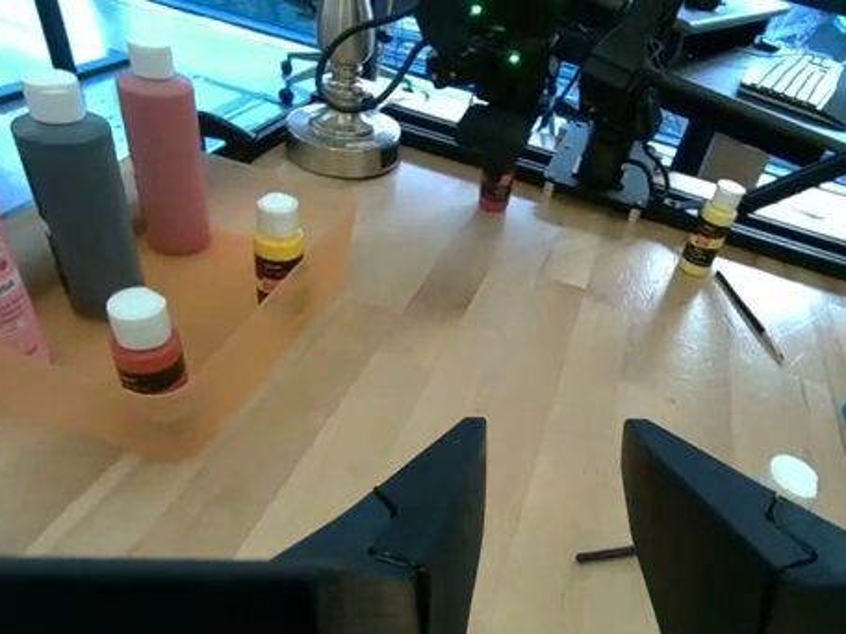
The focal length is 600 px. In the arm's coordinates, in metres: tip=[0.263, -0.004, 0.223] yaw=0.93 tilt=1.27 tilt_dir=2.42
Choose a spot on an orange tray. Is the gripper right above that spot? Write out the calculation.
Orange tray: at (65, 392)
Where the gripper would land: below the image
Offset right in the image ≈ -0.206 m
Offset up in the image ≈ 0.164 m
Image right, in the arm's axes = (cos(yaw), sin(yaw)) = (cos(0.93), sin(0.93)) = (0.598, 0.802)
Image up, in the arm's axes = (-sin(yaw), cos(yaw)) = (-0.802, 0.598)
Move = offset right × image right + offset up × image up = -0.206 × (0.598, 0.802) + 0.164 × (-0.802, 0.598) = (-0.255, -0.067) m
New position = tip + move = (0.263, -0.004) + (-0.255, -0.067) = (0.008, -0.071) m
Distance to move = √((-0.255)² + (-0.067)²) = 0.264 m
Lined up (within 0.02 m)? 0.264 ≥ 0.02, so no
